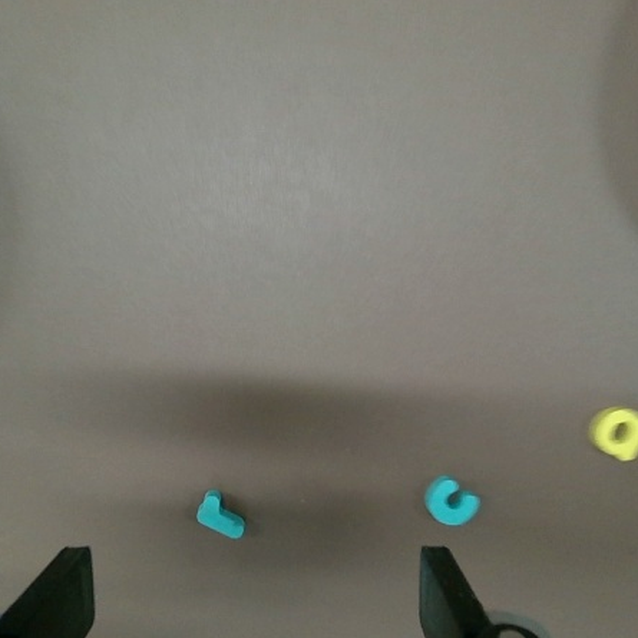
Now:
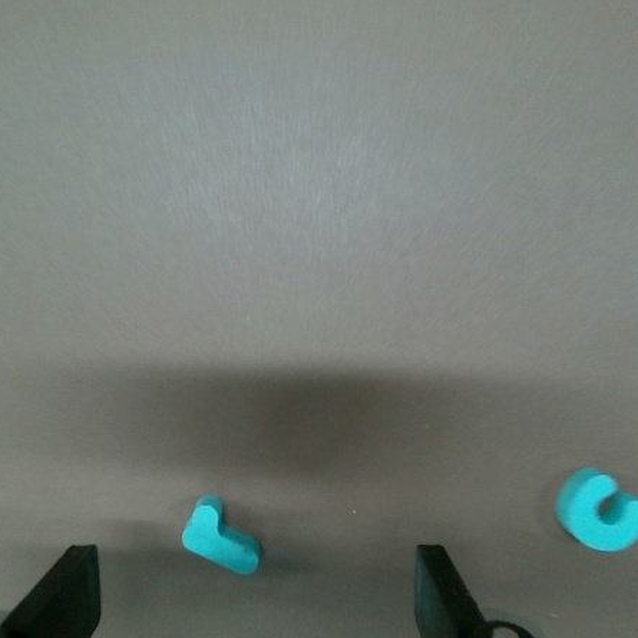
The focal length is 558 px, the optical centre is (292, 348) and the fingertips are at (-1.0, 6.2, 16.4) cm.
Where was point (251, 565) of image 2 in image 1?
[239, 532]
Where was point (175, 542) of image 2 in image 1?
[185, 508]
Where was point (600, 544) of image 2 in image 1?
[447, 520]
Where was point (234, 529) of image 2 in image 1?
[228, 510]
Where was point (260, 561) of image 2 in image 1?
[244, 530]
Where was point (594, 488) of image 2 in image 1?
[445, 487]
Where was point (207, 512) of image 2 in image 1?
[212, 500]
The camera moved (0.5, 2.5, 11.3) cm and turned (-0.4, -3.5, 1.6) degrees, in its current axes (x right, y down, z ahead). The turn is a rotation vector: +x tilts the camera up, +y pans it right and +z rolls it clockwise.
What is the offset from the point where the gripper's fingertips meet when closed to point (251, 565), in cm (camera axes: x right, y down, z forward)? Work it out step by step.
Match in image 1: (239, 532)
Lens distortion: small
Without the rotation = (239, 532) rotated by (0.4, 3.5, -1.6) degrees = (278, 528)
Parallax in y = 528 - 565 = -37 px
Pixels from centre = 528 - 348 = 180 px
Depth = (focal length · move down - pixels from centre · move ahead) / parallax = (558 · 2.5 - 180 · 11.3) / (-37) = (1395 - 2034) / (-37) = -639 / (-37) = 17.3 cm
Right of the camera = (x - centre x) · depth / focal length = (251 - 292) · 17.3 / 558 = -1.3 cm
Down from the camera = (y - centre y) · depth / focal length = (565 - 348) · 17.3 / 558 = 6.7 cm
Offset = (right, down, depth) - fingertips = (-1.3, 6.7, 17.3) - (-1.0, 6.2, 16.4) = (-0.3, 0.5, 0.9) cm
Would closing now pinch that exact spot? maybe
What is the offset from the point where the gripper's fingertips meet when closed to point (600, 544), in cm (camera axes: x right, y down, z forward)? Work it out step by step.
Match in image 1: (447, 520)
Lens distortion: small
Without the rotation = (447, 520) rotated by (0.4, 3.5, -1.6) degrees = (489, 514)
Parallax in x = 489 - 600 = -111 px
Pixels from centre = 489 - 292 = 197 px
Depth = (focal length · move right - pixels from centre · move ahead) / parallax = (558 · 0.5 - 197 · 11.3) / (-111) = (279 - 2226.1) / (-111) = -1947.1 / (-111) = 17.5 cm
Right of the camera = (x - centre x) · depth / focal length = (600 - 292) · 17.5 / 558 = 9.7 cm
Down from the camera = (y - centre y) · depth / focal length = (544 - 348) · 17.5 / 558 = 6.1 cm
Offset = (right, down, depth) - fingertips = (9.7, 6.1, 17.5) - (-1.0, 6.2, 16.4) = (10.7, -0.1, 1.1) cm
Would closing now pinch that exact spot? no
